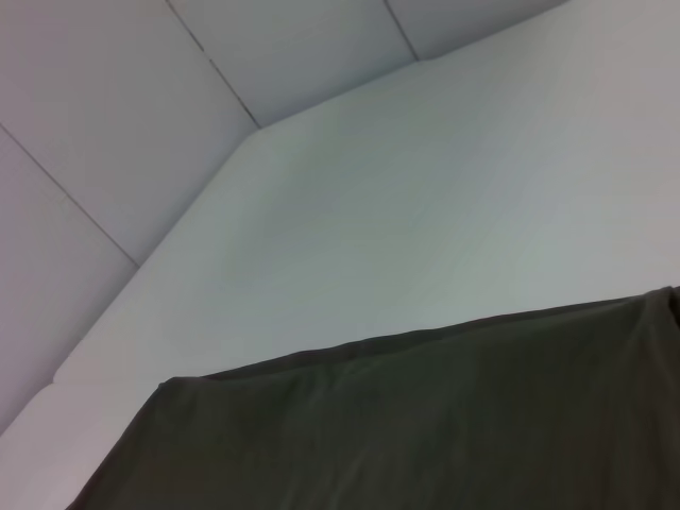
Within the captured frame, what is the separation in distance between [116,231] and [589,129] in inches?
28.82

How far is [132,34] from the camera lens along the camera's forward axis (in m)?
1.060

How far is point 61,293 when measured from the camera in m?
0.950

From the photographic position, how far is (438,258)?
1.838 ft

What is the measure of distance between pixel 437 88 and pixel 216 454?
555 millimetres

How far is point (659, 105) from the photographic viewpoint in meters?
0.547

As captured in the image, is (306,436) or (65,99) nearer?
(306,436)

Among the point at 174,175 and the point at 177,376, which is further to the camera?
the point at 174,175

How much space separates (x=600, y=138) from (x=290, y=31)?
0.632 m

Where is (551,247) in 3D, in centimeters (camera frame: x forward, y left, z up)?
(48.7, -15.5, 0.7)

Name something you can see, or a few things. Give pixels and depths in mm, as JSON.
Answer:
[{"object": "shirt", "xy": [424, 424], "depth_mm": 425}]

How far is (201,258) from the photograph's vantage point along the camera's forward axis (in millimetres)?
895

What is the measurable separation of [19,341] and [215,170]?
17.37 inches

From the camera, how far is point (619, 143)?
537 mm

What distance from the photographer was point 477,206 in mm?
589

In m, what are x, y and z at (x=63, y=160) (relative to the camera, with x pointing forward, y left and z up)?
(0.966, 0.421, 0.143)

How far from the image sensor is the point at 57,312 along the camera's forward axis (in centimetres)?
94.4
